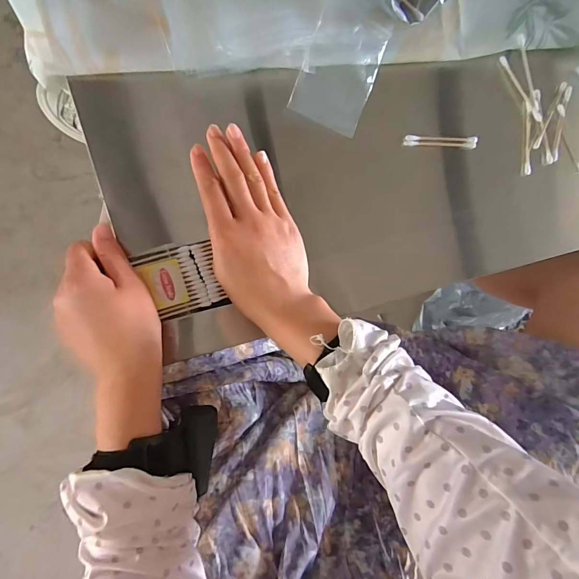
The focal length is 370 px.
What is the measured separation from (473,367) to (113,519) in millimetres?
380

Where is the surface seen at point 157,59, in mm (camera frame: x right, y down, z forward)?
(-106, -184, 294)

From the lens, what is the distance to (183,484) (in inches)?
10.57

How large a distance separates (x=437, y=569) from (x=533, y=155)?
368 millimetres

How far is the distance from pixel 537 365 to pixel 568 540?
0.264 m

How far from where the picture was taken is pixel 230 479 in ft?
1.079

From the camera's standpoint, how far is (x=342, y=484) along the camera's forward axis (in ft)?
1.263

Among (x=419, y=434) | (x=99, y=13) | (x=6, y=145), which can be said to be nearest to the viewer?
(x=419, y=434)

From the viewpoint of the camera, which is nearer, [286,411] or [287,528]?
[287,528]

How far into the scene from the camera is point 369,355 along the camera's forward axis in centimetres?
25.9

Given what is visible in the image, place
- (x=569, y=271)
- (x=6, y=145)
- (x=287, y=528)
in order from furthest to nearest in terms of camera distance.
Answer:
(x=6, y=145) > (x=569, y=271) > (x=287, y=528)

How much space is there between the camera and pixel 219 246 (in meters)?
0.289

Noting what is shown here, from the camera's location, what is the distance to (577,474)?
1.176 ft

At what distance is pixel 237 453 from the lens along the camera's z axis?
34.0 cm

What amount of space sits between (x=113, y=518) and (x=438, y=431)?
0.218 metres

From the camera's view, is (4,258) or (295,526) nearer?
(295,526)

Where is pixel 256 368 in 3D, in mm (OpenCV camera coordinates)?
(-35, 83, 384)

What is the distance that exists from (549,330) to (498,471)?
32.9 centimetres

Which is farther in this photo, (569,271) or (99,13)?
(569,271)

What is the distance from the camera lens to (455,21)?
0.330 meters

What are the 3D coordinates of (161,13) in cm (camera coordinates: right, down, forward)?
(-10.1, -21.7, 28.9)

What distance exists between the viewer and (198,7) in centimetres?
29.0

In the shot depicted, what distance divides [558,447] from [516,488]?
22.3 centimetres
